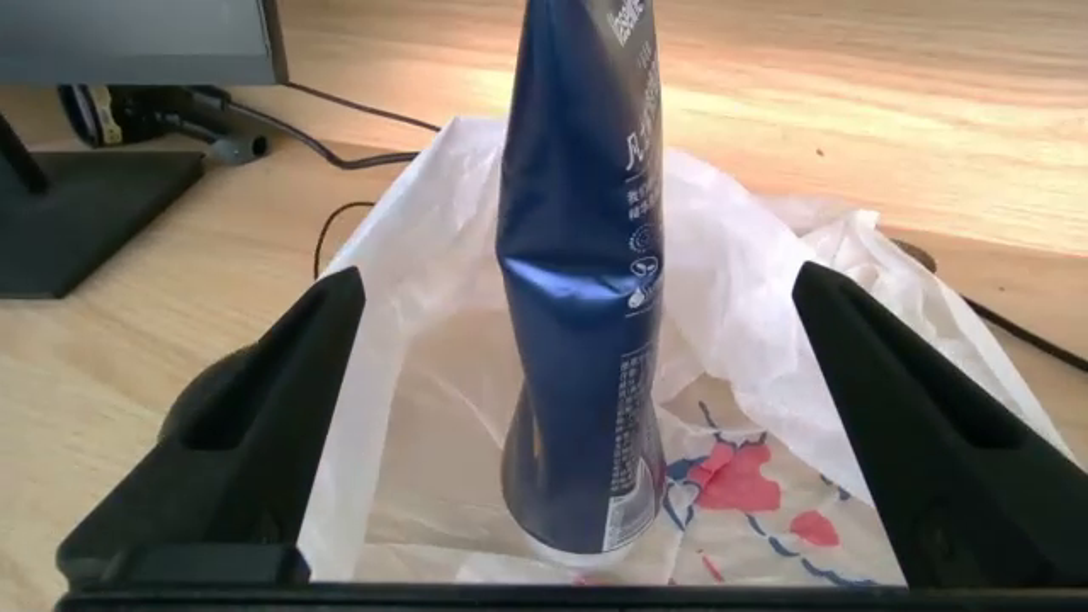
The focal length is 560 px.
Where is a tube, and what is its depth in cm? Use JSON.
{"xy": [583, 323], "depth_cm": 11.1}
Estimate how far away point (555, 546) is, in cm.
17.7
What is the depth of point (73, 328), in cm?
31.2
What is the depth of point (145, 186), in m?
0.41
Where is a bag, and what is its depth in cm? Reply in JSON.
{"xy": [425, 221], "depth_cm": 18.1}
